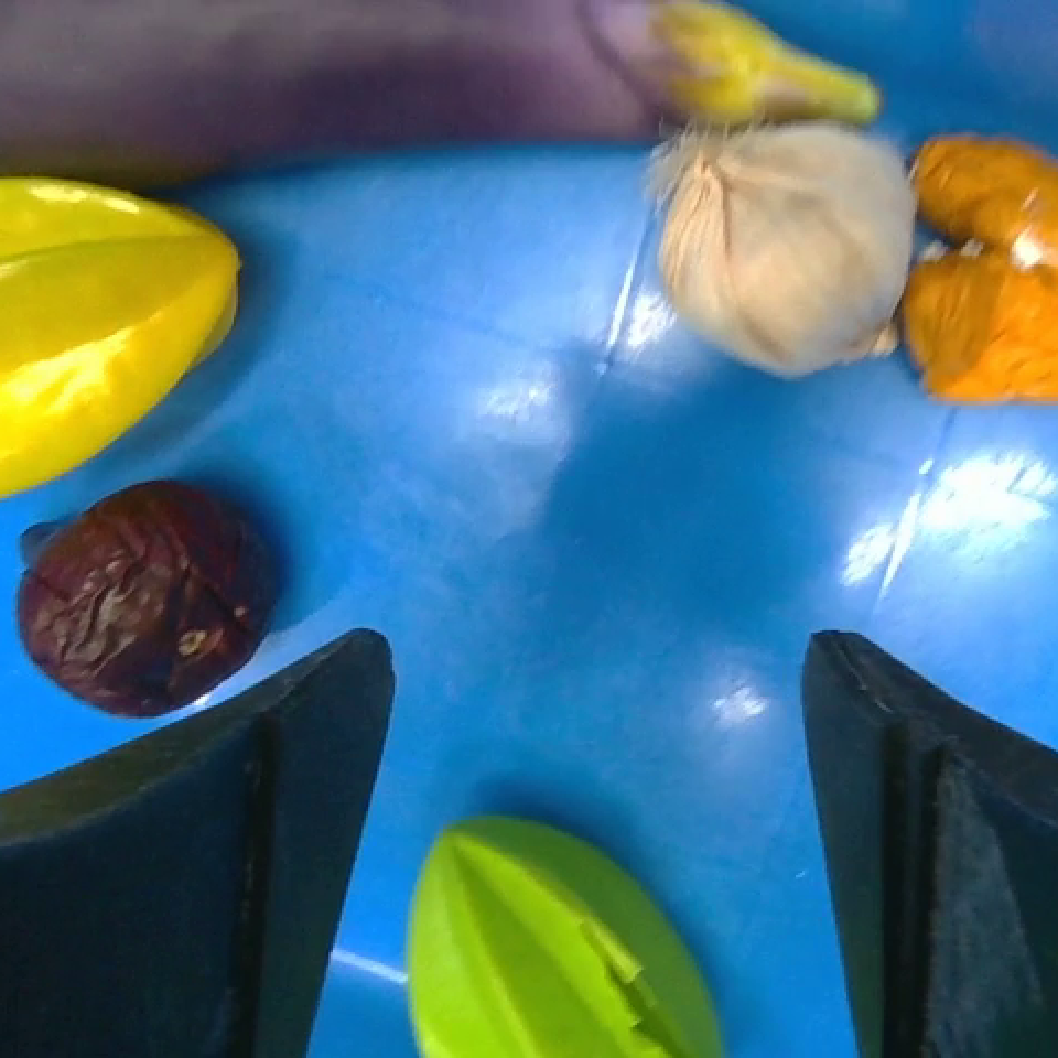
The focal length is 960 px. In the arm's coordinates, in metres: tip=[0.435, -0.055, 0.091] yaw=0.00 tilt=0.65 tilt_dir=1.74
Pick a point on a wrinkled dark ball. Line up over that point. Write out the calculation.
Wrinkled dark ball: pixel (148, 583)
Going straight down, the gripper lands at: (646, 540)
Error right in the picture ≈ -0.094 m
Error up in the picture ≈ -0.001 m
Picture right, in the arm's axes = (cos(yaw), sin(yaw)) = (cos(0.00), sin(0.00)) = (1.000, 0.000)
Picture up, in the arm's axes = (-sin(yaw), cos(yaw)) = (0.000, 1.000)
Move = error right · picture right + error up · picture up = -0.094 · (1.000, 0.000) + (-0.001) · (0.000, 1.000) = (-0.094, -0.001) m
New position = tip + move = (0.435, -0.055) + (-0.094, -0.001) = (0.341, -0.056) m
Length of the move = √((-0.094)² + (-0.001)²) = 0.094 m
Lined up before the move (within 0.02 m)? 0.094 ≥ 0.02, so no
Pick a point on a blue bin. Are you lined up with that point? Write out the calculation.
Blue bin: pixel (565, 501)
Going straight down, the gripper lands at: (646, 540)
Error right in the picture ≈ -0.019 m
Error up in the picture ≈ 0.008 m
Picture right, in the arm's axes = (cos(yaw), sin(yaw)) = (cos(0.00), sin(0.00)) = (1.000, 0.000)
Picture up, in the arm's axes = (-sin(yaw), cos(yaw)) = (0.000, 1.000)
Move = error right · picture right + error up · picture up = -0.019 · (1.000, 0.000) + 0.008 · (0.000, 1.000) = (-0.019, 0.008) m
New position = tip + move = (0.435, -0.055) + (-0.019, 0.008) = (0.416, -0.047) m
Length of the move = √((-0.019)² + 0.008²) = 0.021 m
Lined up (within 0.02 m)? 0.021 ≥ 0.02, so no
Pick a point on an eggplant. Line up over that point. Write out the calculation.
Eggplant: pixel (122, 93)
Going straight down, the gripper lands at: (646, 540)
Error right in the picture ≈ -0.085 m
Error up in the picture ≈ 0.088 m
Picture right, in the arm's axes = (cos(yaw), sin(yaw)) = (cos(0.00), sin(0.00)) = (1.000, 0.000)
Picture up, in the arm's axes = (-sin(yaw), cos(yaw)) = (0.000, 1.000)
Move = error right · picture right + error up · picture up = -0.085 · (1.000, 0.000) + 0.088 · (0.000, 1.000) = (-0.085, 0.088) m
New position = tip + move = (0.435, -0.055) + (-0.085, 0.088) = (0.350, 0.033) m
Length of the move = √((-0.085)² + 0.088²) = 0.122 m
Lined up before the move (within 0.02 m)? 0.122 ≥ 0.02, so no
